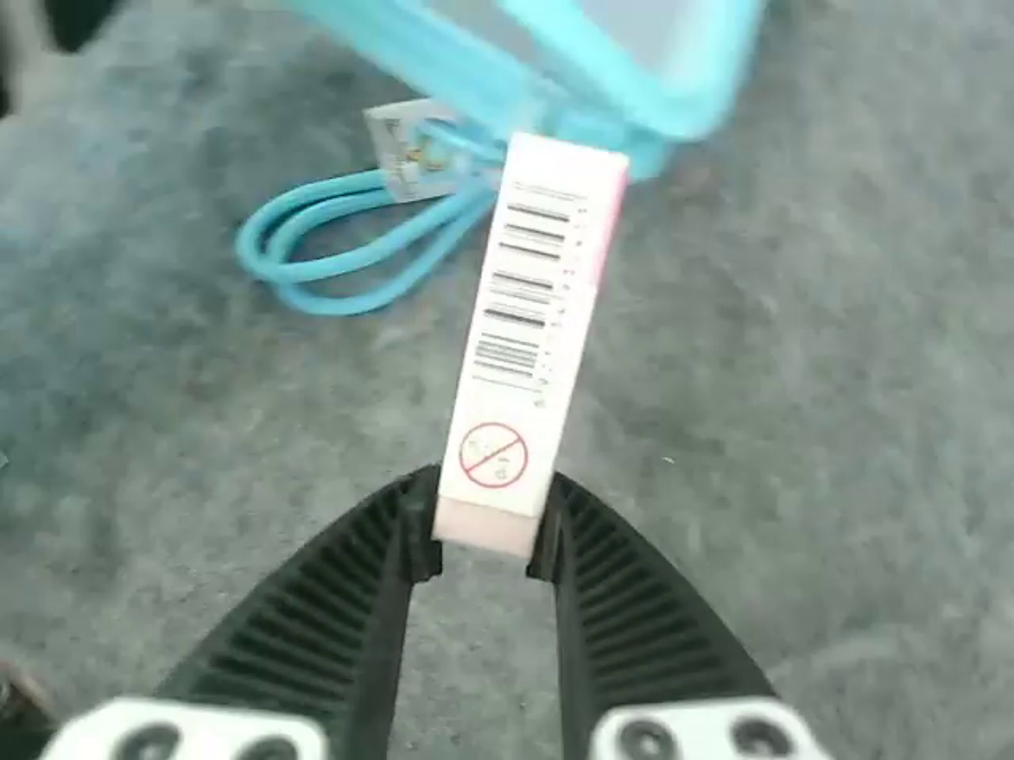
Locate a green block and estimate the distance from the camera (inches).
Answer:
The camera can't see the green block from here.
how long is the white block actually, not in the image
Use inches.
Answer:
Approximately 2.5 inches
